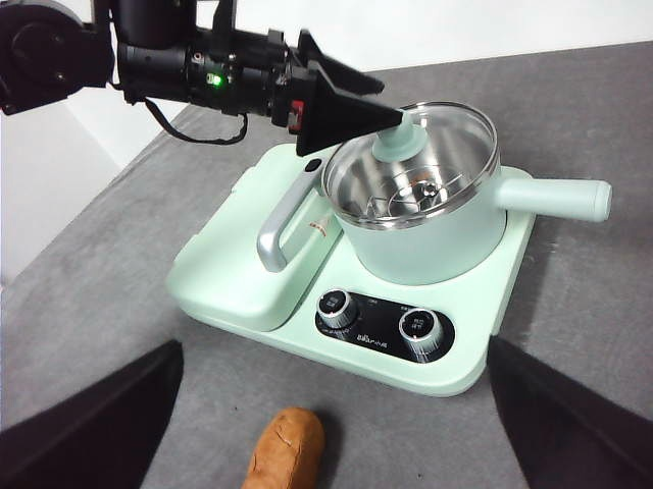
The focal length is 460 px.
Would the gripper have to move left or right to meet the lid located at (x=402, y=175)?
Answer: I'd say right.
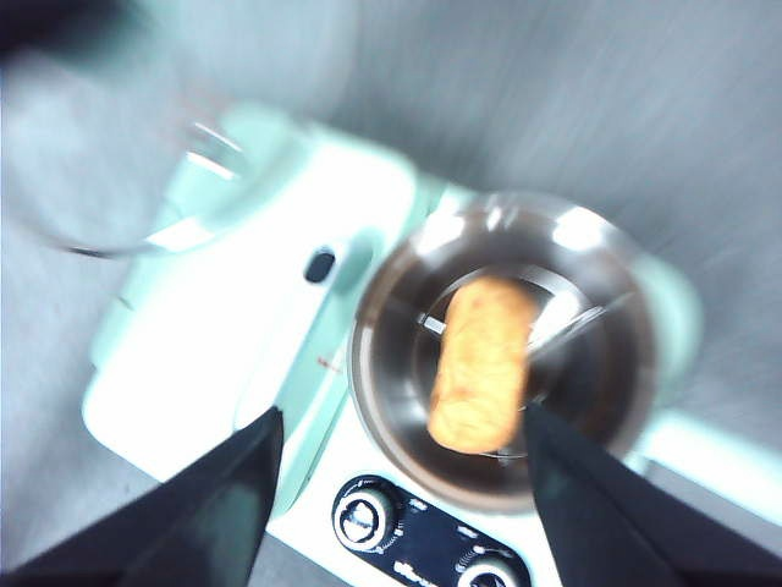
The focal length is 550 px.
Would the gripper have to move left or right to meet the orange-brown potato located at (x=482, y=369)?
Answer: I'd say right.
